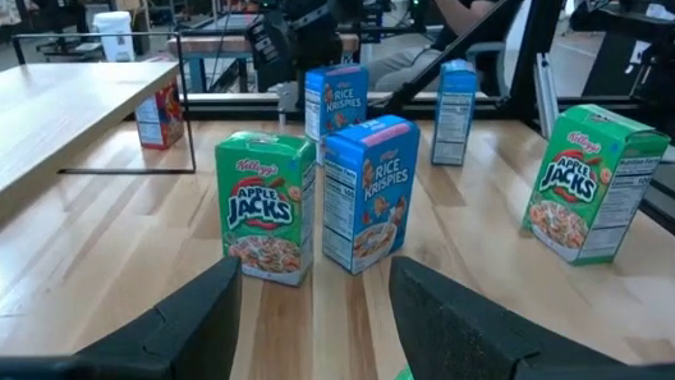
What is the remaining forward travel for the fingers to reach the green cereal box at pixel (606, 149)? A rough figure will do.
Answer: 23 cm
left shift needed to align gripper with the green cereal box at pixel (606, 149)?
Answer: no
